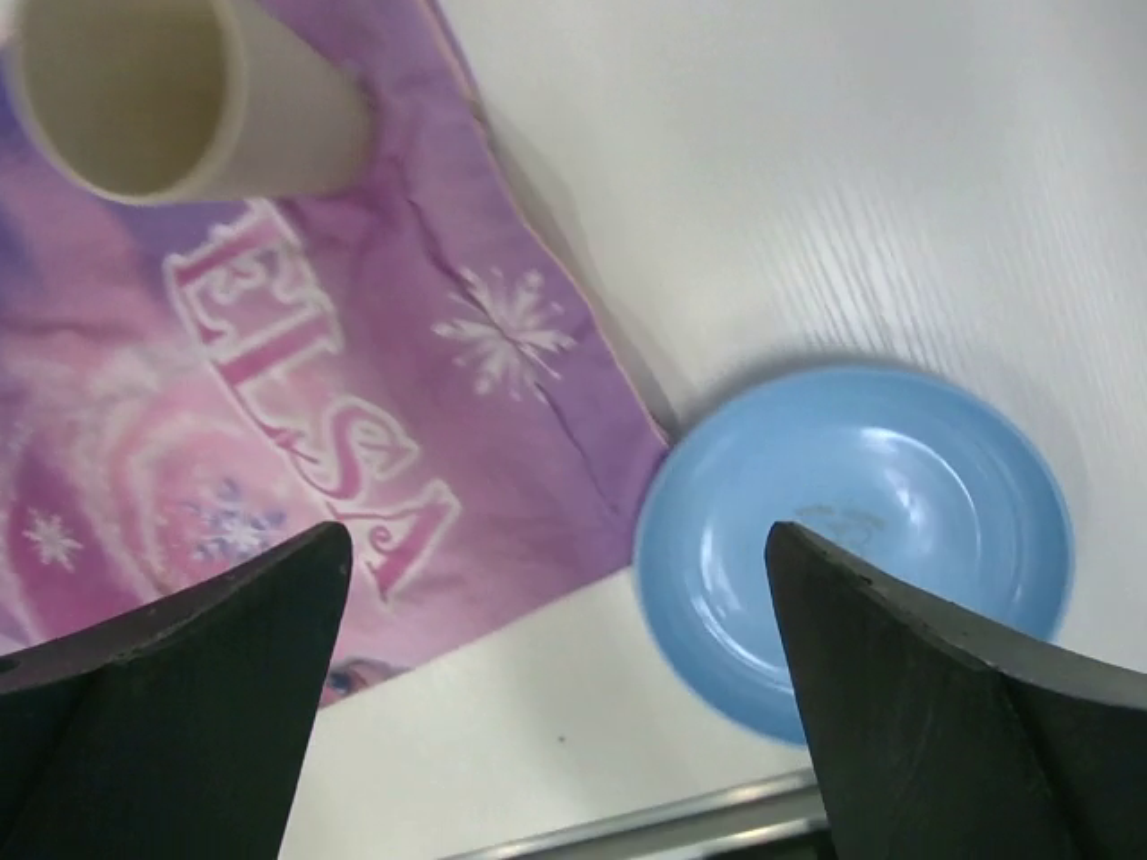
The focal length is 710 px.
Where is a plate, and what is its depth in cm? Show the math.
Location: (893, 464)
Edge pixels: (647, 621), (1037, 454)
Size in the image = sqrt((1037 - 647)^2 + (621 - 454)^2) = 424 px
True size ≈ 19.5 cm
Depth = focal length * true size / size in the image = 710 * 19.5 / 424 = 32.7 cm
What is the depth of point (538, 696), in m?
0.408
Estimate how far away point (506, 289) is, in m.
0.347
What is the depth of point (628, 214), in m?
0.335
